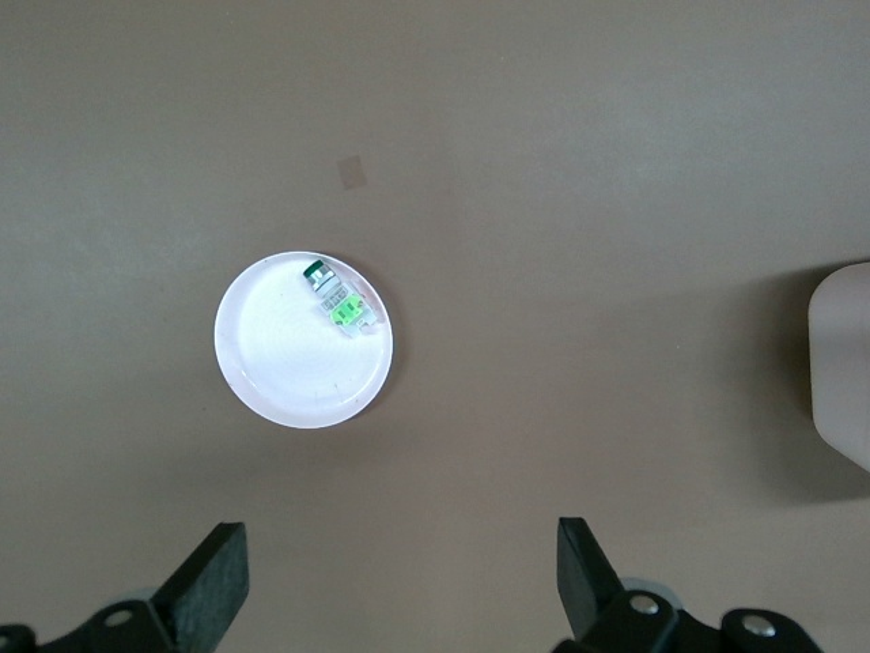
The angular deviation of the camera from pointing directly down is 9°.
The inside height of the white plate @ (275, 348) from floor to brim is 15 mm.
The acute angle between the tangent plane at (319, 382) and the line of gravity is 89°.
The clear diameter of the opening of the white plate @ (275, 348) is 175 mm.
